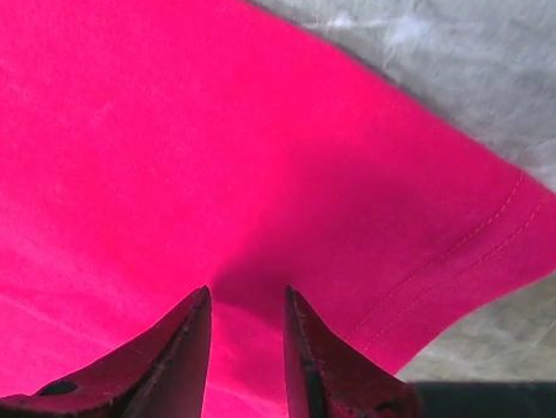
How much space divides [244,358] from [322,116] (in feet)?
0.314

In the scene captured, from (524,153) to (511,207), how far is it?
0.050ft

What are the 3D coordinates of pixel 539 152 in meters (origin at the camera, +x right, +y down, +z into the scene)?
(0.067, -0.015, 0.128)

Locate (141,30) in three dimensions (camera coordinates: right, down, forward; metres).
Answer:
(-0.033, -0.042, 0.116)

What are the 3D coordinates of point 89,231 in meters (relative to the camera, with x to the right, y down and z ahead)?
(-0.059, 0.007, 0.149)

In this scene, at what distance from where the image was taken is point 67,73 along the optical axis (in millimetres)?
124

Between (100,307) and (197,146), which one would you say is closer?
(197,146)

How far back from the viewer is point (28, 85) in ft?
0.414

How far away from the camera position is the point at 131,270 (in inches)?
6.17

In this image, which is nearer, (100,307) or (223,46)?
(223,46)

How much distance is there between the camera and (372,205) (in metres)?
0.139

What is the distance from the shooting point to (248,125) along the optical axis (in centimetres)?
12.8

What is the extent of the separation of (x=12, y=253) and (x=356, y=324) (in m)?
0.117

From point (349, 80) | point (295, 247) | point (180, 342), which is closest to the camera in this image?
point (180, 342)

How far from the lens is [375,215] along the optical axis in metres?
0.140

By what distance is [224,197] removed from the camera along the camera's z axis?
14.1 centimetres

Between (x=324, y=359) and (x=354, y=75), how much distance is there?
68mm

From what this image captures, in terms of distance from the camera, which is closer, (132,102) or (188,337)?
(188,337)

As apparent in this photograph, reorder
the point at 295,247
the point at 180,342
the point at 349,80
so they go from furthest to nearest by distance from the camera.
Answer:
the point at 295,247 > the point at 349,80 > the point at 180,342

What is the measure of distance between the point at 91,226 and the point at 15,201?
2.4 cm

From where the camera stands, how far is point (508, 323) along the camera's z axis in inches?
6.32

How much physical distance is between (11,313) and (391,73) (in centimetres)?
15.8

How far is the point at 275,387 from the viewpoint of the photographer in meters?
0.182
